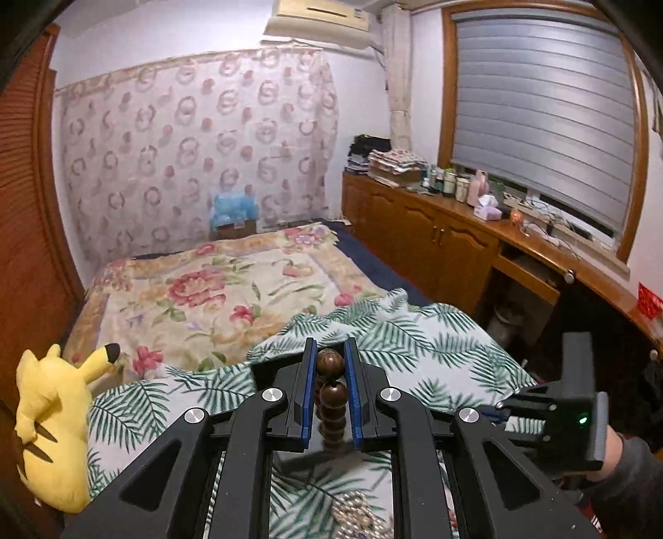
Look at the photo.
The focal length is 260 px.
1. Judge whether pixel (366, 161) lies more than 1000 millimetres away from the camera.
Yep.
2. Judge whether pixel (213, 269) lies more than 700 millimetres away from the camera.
Yep.
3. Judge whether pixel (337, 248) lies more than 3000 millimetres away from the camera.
Nope.
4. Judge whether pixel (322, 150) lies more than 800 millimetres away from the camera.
Yep.
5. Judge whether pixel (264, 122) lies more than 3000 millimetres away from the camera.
Nope.
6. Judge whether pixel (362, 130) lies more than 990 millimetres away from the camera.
Yep.
